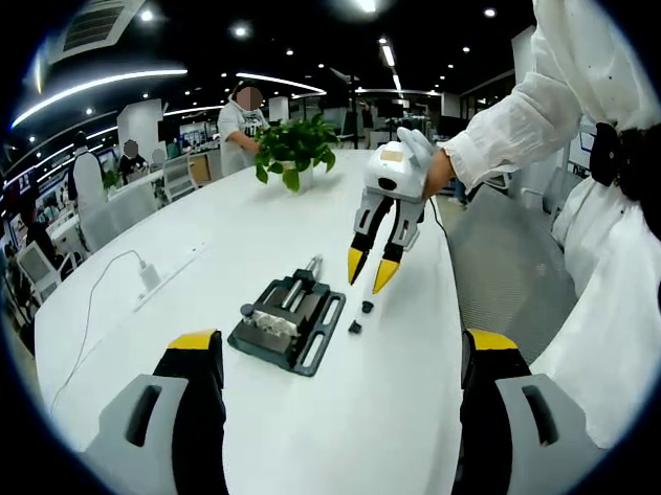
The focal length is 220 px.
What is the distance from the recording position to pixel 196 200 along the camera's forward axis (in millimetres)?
893

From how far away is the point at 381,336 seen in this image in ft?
0.931

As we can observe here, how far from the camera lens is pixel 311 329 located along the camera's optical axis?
0.289 m

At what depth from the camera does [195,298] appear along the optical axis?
35.6cm

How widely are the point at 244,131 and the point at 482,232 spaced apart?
1652mm

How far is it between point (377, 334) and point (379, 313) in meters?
0.040

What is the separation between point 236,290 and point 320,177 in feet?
2.586

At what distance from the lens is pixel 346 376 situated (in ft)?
0.775

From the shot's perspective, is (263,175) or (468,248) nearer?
(468,248)

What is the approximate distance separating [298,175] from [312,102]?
5595mm

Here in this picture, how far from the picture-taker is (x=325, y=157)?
0.793 m

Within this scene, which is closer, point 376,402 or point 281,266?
point 376,402

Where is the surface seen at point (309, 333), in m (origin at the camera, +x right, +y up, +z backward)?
(-0.029, -0.116, -0.283)

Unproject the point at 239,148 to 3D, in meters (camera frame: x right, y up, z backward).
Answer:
(-0.689, 0.738, -1.438)

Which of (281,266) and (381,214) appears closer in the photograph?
(381,214)

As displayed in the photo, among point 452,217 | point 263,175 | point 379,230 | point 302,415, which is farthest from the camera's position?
point 452,217

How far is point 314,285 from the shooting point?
1.149 feet

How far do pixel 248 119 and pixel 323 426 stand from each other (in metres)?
1.824

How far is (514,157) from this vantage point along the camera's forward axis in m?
0.230

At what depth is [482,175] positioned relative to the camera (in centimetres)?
26.3

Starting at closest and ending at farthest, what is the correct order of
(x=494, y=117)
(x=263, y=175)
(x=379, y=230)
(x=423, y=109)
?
(x=494, y=117), (x=379, y=230), (x=263, y=175), (x=423, y=109)

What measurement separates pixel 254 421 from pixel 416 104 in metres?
6.305

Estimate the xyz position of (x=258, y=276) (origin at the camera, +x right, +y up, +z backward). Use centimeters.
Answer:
(-14.0, -5.7, -41.0)
